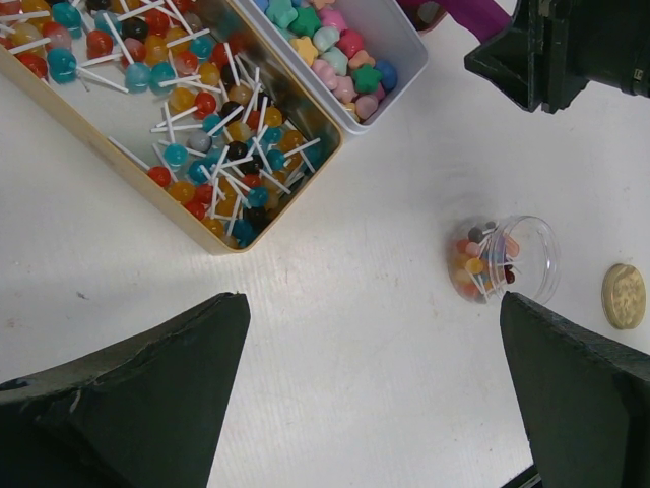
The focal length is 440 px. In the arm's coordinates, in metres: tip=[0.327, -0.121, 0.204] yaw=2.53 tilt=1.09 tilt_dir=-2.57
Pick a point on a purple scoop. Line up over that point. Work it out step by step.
Purple scoop: pixel (481, 25)
Going straight down, the gripper lands at: (215, 294)
Gap right in the picture ≈ 0.165 m
Gap up in the picture ≈ 0.205 m
Picture right, in the arm's axes = (cos(yaw), sin(yaw)) = (cos(2.53), sin(2.53)) = (-0.819, 0.574)
Picture up, in the arm's axes = (-sin(yaw), cos(yaw)) = (-0.574, -0.819)
Move = gap right × picture right + gap up × picture up = 0.165 × (-0.819, 0.574) + 0.205 × (-0.574, -0.819) = (-0.253, -0.073) m
New position = tip + move = (0.327, -0.121) + (-0.253, -0.073) = (0.074, -0.194) m
Distance to move = √((-0.253)² + (-0.073)²) = 0.263 m
Already lined up (within 0.02 m)? 0.263 ≥ 0.02, so no
